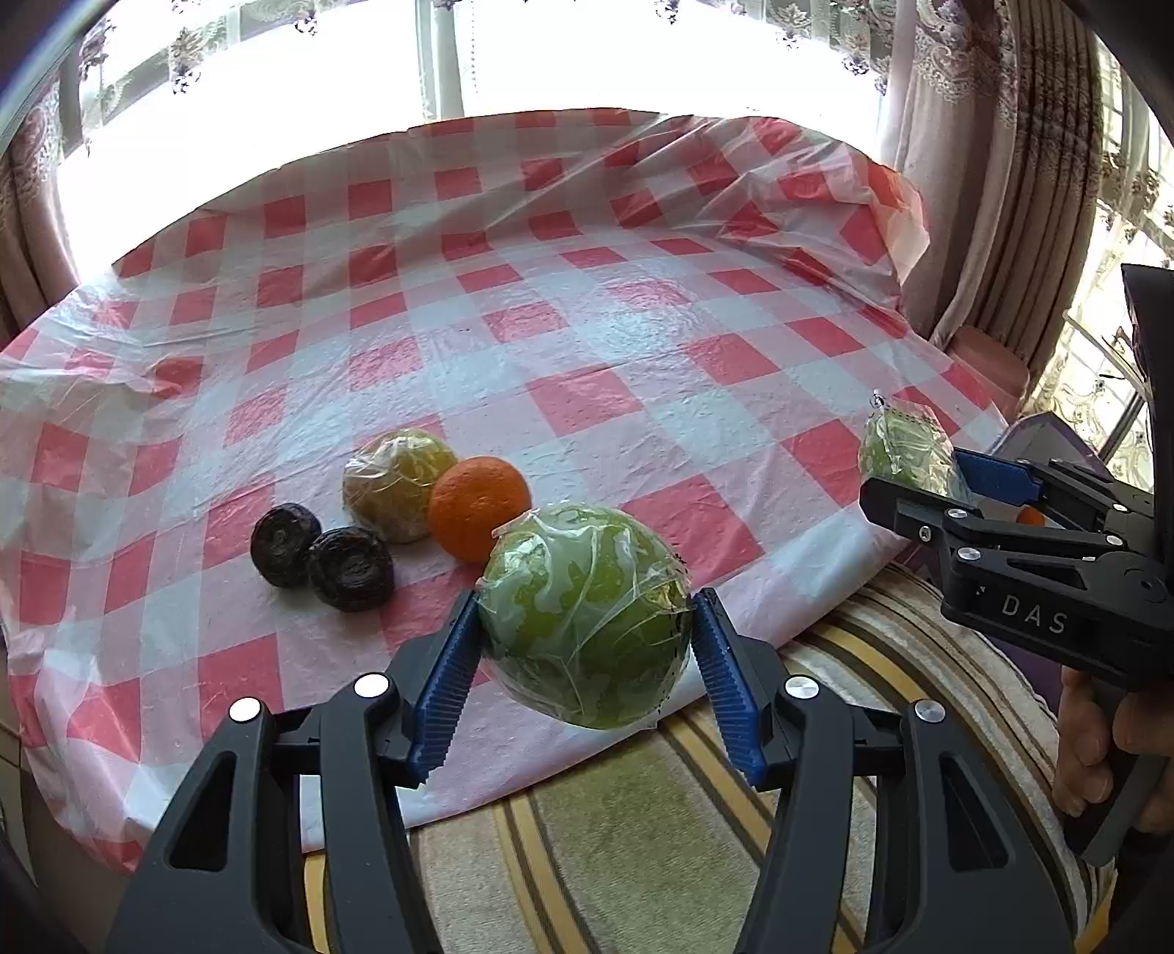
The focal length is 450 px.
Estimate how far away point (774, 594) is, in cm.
18.2
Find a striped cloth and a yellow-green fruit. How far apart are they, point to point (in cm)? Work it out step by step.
Striped cloth: pixel (637, 849), depth ~ 11.2 cm
Yellow-green fruit: pixel (585, 597), depth ~ 9.6 cm
Gap in the image plane ~ 9.6 cm
Depth gap = 11.2 - 9.6 = 1.6 cm
Distance = sqrt(gap in the image plane**2 + depth gap**2) = sqrt(9.6**2 + 1.6**2) = 9.7 cm
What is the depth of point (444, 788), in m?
0.131
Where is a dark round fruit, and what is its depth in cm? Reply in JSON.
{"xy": [283, 534], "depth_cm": 17.7}
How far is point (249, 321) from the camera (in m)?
0.360
